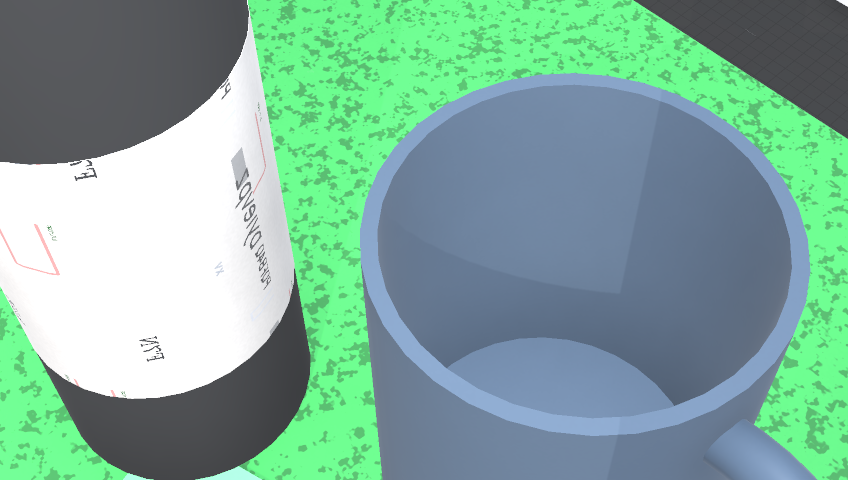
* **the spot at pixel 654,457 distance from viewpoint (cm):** 19.0
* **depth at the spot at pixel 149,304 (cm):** 22.1
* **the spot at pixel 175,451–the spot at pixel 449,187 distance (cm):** 8.9
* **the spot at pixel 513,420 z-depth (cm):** 18.3
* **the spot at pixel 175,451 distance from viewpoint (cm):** 26.7
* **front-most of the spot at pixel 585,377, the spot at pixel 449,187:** spot at pixel 449,187
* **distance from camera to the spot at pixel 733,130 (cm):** 21.6
